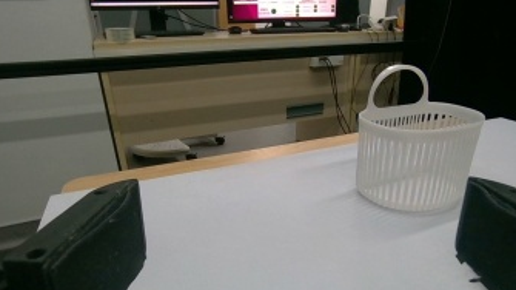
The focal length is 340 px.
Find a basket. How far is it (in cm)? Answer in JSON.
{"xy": [418, 136], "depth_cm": 31.3}
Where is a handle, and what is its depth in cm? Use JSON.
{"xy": [396, 67], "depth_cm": 37.2}
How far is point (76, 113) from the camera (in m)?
1.275
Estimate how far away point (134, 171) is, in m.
0.517
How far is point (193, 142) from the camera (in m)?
2.186
